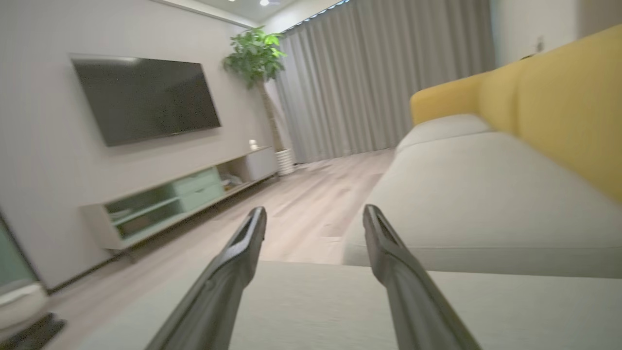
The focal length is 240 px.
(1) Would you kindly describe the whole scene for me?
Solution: This is a living room seen from low down, with two gripper fingers in the foreground. A sofa with pale seats and a yellow back is on the right, and a screen hangs above a long, low cabinet on the left. A tall leafy plant stands in the far corner beside closed grey curtains.
(2) Compute the depth of the low media cabinet at pixel column 184, row 199 in camera coordinates.
Solution: Roughly 2.1 m.
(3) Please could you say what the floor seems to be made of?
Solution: Light wood or wood-look planks
(4) Is the wall television at pixel column 146, row 97's width bigger than 0.9 m? Yes or no?
Solution: No.
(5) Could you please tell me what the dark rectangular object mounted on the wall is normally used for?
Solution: Watching shows and videos
